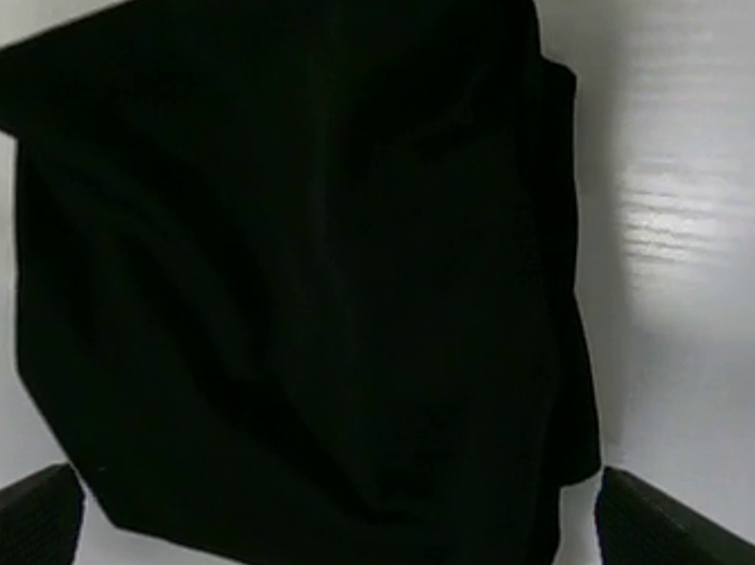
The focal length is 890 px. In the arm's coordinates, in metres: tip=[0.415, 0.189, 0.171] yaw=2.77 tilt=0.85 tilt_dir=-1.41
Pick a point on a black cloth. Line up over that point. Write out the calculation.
Black cloth: at (301, 346)
Going straight down, the gripper lands at: (557, 386)
Offset right in the picture ≈ -0.086 m
Offset up in the picture ≈ 0.005 m
Picture right, in the arm's axes = (cos(yaw), sin(yaw)) = (cos(2.77), sin(2.77)) = (-0.932, 0.363)
Picture up, in the arm's axes = (-sin(yaw), cos(yaw)) = (-0.363, -0.932)
Move = offset right × picture right + offset up × picture up = -0.086 × (-0.932, 0.363) + 0.005 × (-0.363, -0.932) = (0.078, -0.036) m
New position = tip + move = (0.415, 0.189) + (0.078, -0.036) = (0.493, 0.153) m
Distance to move = √(0.078² + (-0.036)²) = 0.086 m
Lined up before moving (within 0.02 m)? 0.086 ≥ 0.02, so no
